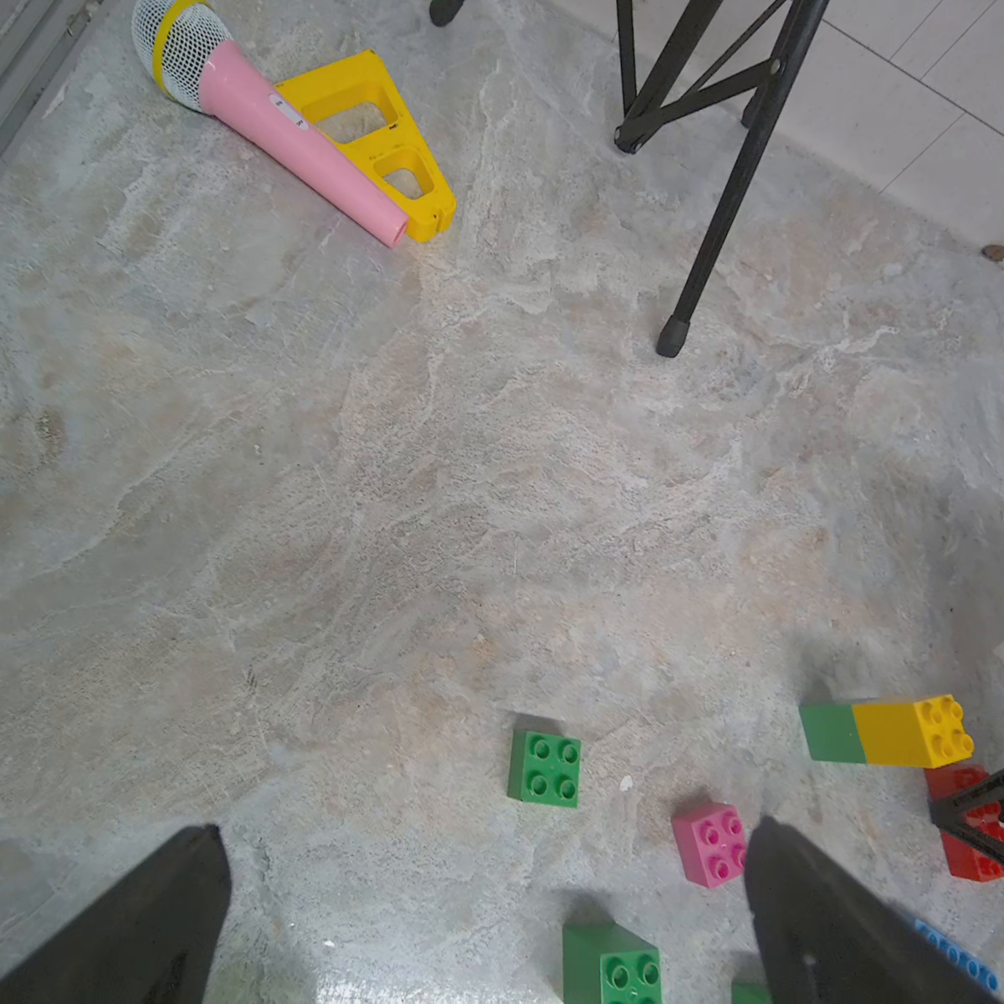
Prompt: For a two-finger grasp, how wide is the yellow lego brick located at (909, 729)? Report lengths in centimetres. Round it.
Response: 4cm.

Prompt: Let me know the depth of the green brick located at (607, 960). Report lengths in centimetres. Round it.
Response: 26cm.

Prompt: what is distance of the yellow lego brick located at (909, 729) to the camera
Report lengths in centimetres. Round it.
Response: 31cm.

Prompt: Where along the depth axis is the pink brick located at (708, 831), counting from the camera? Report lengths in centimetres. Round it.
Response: 30cm.

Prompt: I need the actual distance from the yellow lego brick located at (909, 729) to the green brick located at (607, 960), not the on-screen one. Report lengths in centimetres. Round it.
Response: 21cm.

